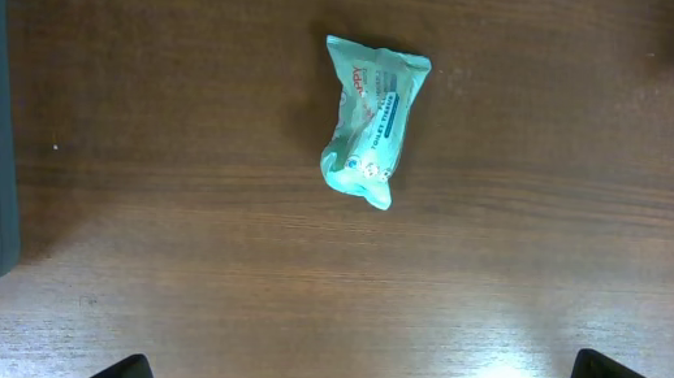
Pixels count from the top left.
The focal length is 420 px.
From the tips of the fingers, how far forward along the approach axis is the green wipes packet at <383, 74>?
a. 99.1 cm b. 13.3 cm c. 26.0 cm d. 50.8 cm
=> c
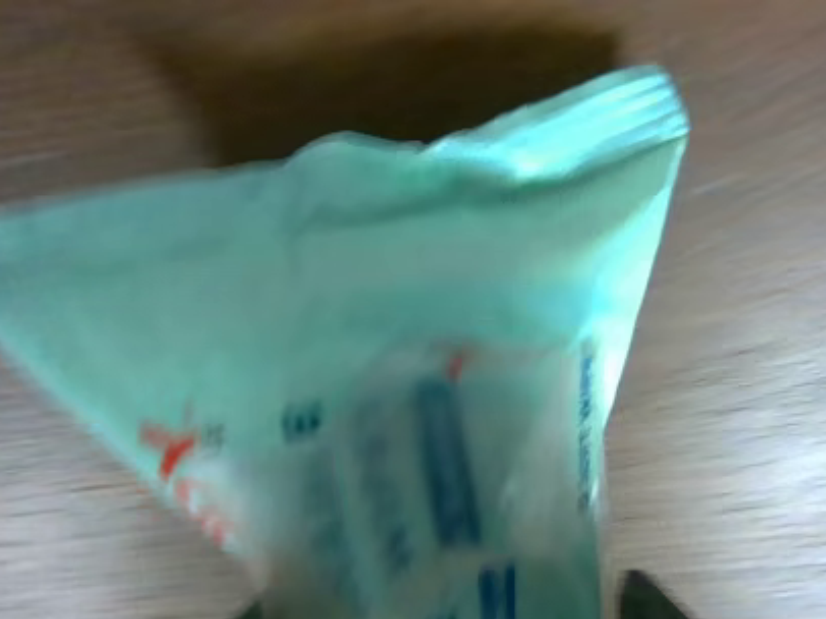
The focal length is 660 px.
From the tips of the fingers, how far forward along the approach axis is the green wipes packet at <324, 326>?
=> 1.0 cm
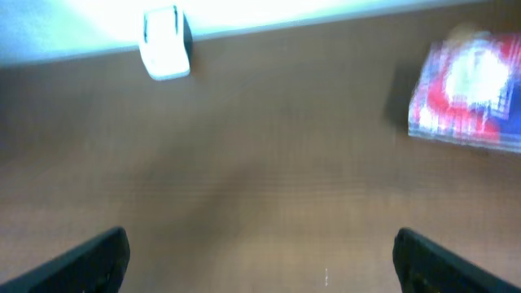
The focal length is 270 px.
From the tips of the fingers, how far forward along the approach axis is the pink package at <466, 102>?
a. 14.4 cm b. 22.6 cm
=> b
